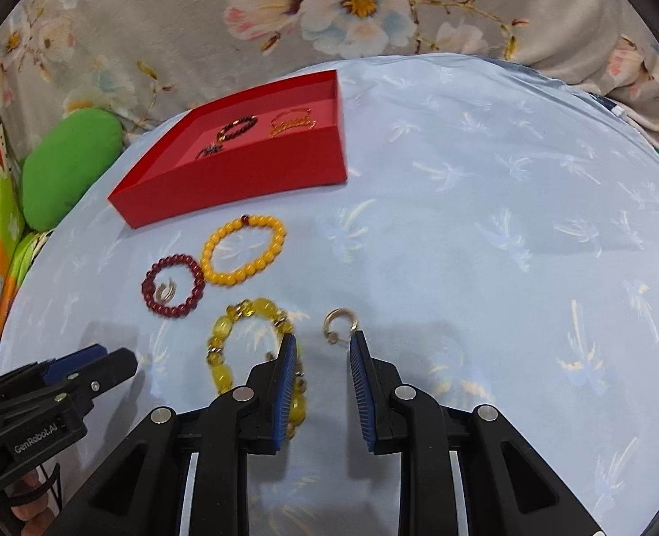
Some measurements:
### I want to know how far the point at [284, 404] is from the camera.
82 millimeters

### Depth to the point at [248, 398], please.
74 millimeters

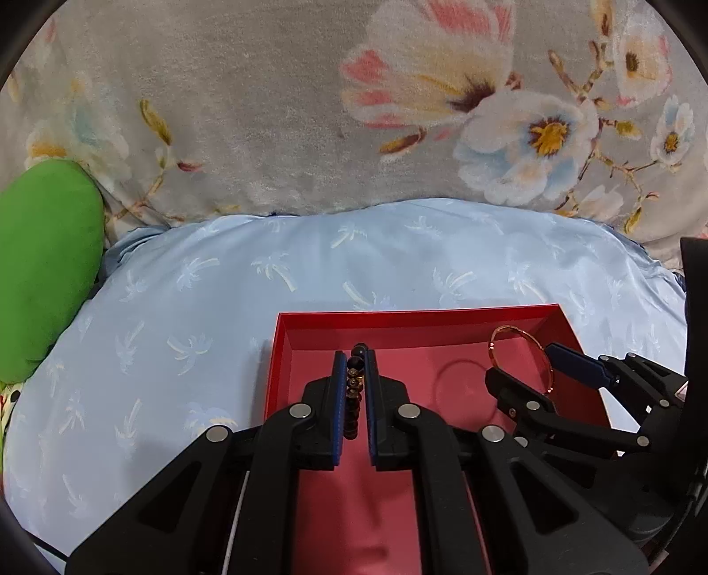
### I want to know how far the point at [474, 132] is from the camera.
257 millimeters

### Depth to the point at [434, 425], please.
66 millimeters

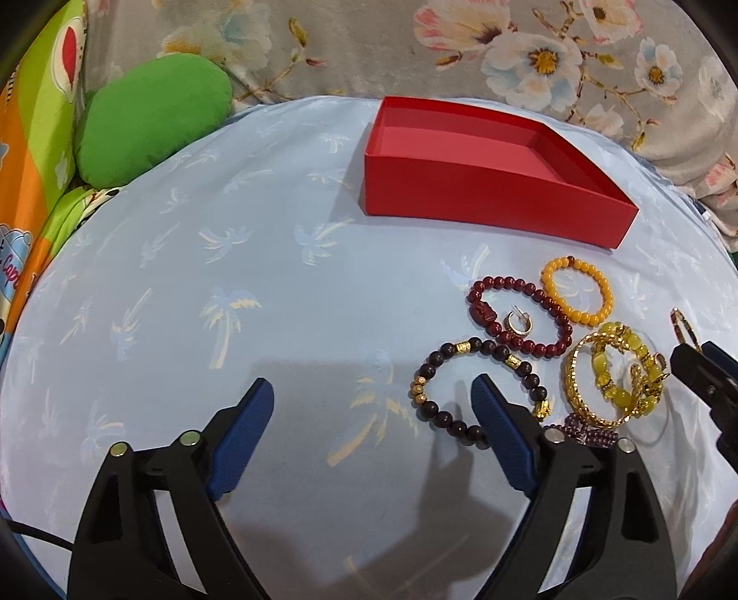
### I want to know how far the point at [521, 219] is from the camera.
190 millimeters

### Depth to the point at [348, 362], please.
138 millimeters

